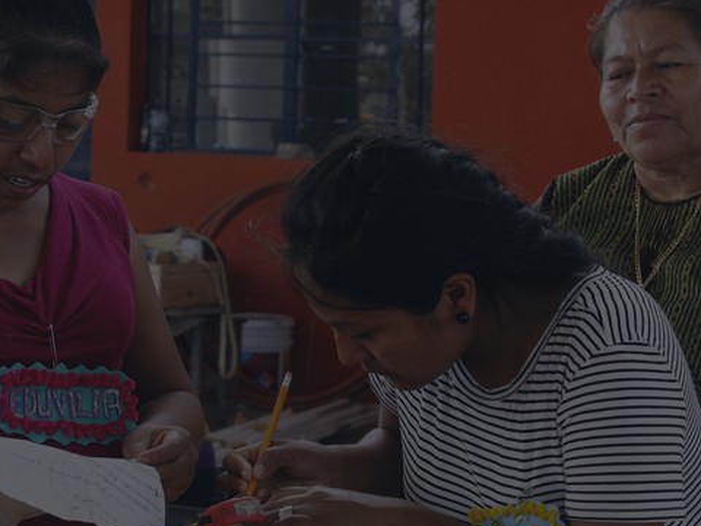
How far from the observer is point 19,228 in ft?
7.34

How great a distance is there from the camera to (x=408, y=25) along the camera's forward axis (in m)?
8.22

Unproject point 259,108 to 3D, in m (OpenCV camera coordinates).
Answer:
(-0.54, -0.91, 8.50)

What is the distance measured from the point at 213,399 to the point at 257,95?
181cm

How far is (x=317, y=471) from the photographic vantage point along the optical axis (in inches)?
86.5

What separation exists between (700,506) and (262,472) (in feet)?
2.07

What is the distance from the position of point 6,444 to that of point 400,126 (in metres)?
0.70

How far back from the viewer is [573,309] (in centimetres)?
187

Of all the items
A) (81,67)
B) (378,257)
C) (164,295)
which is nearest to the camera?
(378,257)

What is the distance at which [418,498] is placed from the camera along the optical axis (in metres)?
2.10

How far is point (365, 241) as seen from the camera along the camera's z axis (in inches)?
70.9

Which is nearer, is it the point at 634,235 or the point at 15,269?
the point at 15,269

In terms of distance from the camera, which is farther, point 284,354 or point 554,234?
point 284,354

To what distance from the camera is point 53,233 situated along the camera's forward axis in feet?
7.40

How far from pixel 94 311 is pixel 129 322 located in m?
0.08

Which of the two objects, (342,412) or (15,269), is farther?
(342,412)

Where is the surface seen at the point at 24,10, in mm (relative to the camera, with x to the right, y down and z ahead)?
(-483, -373, 2103)

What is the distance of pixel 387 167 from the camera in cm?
185

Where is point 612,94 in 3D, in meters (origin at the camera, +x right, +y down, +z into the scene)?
(0.48, -0.31, 2.66)

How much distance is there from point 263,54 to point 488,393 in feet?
21.9

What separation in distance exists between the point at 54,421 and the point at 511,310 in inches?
28.2

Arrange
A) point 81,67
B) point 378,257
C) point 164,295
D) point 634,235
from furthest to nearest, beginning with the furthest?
point 164,295 → point 634,235 → point 81,67 → point 378,257

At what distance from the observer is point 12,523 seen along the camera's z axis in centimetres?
209
